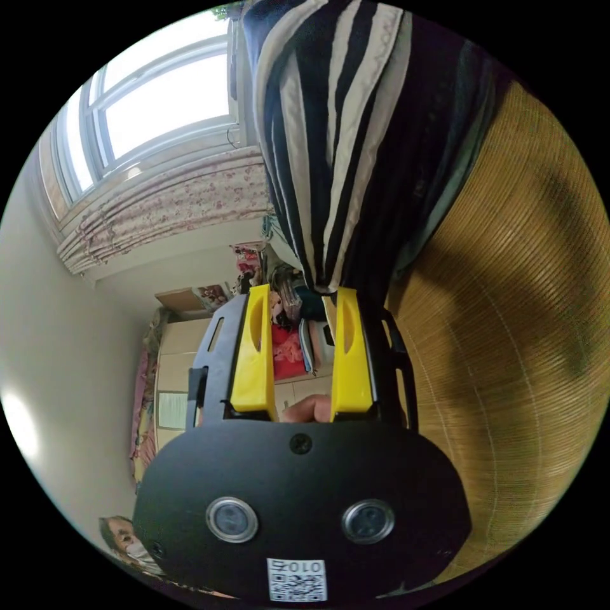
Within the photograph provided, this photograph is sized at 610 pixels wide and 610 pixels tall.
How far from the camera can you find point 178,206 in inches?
36.30

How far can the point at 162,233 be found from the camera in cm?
103.2

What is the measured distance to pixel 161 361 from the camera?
1.72 metres

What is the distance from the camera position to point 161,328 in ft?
6.11

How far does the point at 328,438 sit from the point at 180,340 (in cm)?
238.4

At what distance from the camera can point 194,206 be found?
3.151 ft

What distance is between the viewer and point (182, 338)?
73.25 inches

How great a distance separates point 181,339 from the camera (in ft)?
6.09

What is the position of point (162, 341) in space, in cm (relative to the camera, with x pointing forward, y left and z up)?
(182.0, 180.5, -36.9)

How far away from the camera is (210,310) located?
2093mm

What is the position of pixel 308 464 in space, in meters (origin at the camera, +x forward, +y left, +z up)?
(0.040, -0.001, -0.043)

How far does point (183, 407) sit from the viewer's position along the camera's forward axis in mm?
1537

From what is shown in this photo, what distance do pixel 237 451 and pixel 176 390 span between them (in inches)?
89.87

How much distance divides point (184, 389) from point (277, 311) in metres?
1.40

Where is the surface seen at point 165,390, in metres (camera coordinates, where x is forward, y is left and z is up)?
(1.578, 1.628, -0.909)

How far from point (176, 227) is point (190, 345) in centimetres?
136.4

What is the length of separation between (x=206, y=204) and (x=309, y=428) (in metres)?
1.38
